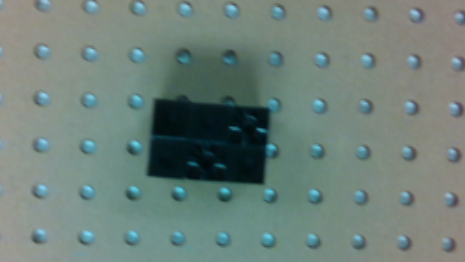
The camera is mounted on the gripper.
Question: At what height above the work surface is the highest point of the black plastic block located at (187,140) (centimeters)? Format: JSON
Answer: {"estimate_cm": 3.8}

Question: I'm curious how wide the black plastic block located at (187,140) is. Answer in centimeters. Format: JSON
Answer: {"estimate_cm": 3.6}

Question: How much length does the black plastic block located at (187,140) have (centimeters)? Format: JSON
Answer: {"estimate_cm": 5.5}

